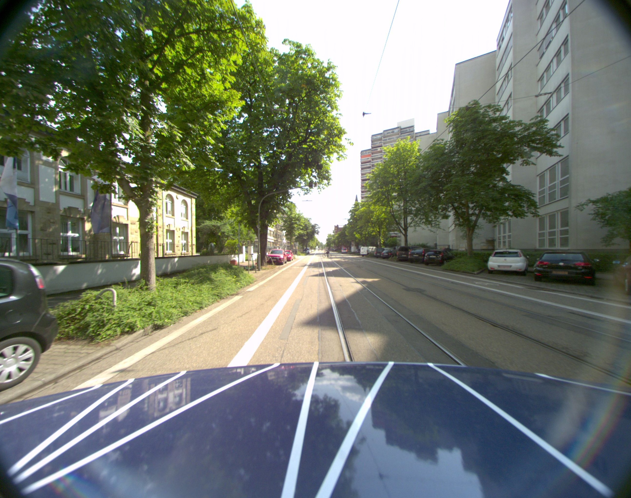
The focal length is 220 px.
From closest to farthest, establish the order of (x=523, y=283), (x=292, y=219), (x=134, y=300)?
(x=134, y=300) < (x=523, y=283) < (x=292, y=219)

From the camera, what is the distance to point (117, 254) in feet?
53.0

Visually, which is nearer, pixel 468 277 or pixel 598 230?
pixel 468 277

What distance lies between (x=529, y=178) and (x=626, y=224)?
1083 centimetres

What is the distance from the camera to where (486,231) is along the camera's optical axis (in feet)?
91.3

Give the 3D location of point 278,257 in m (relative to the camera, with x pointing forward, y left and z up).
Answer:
(22.35, 3.89, -0.59)

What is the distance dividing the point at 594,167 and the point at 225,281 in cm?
2389

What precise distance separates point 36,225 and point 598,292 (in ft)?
82.5

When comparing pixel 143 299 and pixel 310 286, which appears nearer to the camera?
pixel 143 299

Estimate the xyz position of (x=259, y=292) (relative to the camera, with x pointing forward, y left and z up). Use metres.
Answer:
(9.16, 2.36, -1.69)

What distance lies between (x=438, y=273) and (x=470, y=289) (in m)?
5.89

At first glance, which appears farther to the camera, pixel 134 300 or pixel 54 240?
pixel 54 240

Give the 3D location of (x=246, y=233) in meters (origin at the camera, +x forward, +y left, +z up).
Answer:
(42.35, 13.36, 3.39)

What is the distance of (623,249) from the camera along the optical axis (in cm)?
1422

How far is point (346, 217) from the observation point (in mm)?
54152

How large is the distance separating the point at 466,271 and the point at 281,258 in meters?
15.5

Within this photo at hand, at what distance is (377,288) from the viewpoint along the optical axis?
9.05 metres

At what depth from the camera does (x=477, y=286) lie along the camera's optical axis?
948cm

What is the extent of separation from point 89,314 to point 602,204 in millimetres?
22530

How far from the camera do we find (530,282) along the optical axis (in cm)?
1055

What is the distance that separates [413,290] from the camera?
28.0 feet

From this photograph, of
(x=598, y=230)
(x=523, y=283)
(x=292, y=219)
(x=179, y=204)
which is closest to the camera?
(x=523, y=283)

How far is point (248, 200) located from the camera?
16.3m
